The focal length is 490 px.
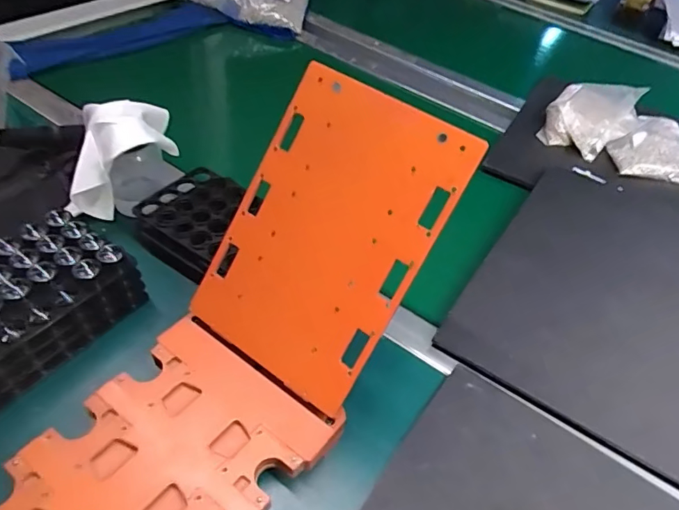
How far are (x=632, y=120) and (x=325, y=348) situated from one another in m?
0.647

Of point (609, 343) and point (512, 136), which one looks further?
point (512, 136)

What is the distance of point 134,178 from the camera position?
570mm

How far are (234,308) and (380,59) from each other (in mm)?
654

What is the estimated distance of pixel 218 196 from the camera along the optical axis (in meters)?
0.536

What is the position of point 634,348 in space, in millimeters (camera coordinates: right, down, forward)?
(313, 99, 495)

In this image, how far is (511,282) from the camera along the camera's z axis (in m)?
0.527

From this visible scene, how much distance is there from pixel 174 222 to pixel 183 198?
41mm

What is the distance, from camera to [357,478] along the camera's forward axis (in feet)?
1.260

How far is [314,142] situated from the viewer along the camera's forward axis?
0.395 meters

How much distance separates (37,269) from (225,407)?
19.7cm

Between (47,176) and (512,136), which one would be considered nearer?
(47,176)

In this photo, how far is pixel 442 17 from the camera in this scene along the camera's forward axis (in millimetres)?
1294

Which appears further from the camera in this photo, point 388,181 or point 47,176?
point 47,176

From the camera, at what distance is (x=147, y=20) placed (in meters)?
0.932

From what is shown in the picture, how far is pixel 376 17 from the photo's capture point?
1.301 m

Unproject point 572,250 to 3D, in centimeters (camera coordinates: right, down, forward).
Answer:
(28.4, -0.5, 57.9)

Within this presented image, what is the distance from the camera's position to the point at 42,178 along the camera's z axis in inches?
22.29

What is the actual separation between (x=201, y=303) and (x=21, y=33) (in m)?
0.639

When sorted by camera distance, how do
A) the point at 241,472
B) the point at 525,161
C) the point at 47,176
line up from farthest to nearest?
the point at 525,161, the point at 47,176, the point at 241,472

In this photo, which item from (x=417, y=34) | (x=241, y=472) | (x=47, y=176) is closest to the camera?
(x=241, y=472)

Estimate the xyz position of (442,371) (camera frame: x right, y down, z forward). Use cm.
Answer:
(9.8, 11.1, 45.2)

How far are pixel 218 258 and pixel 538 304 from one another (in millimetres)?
338
